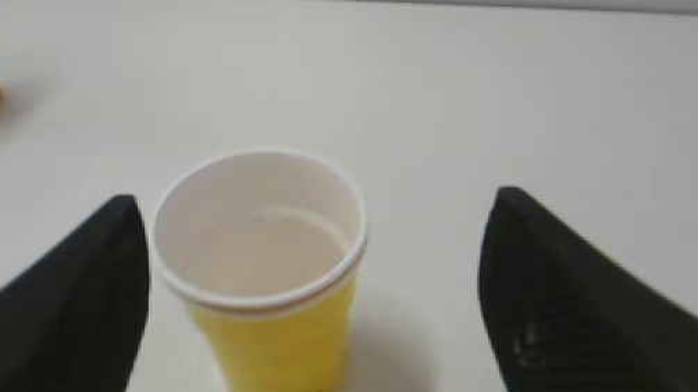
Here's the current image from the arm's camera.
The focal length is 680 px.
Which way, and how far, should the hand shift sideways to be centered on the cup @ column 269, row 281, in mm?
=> 17 millimetres left
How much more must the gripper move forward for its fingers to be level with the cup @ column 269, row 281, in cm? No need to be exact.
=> 11 centimetres
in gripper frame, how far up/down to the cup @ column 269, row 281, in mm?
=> 94 millimetres down
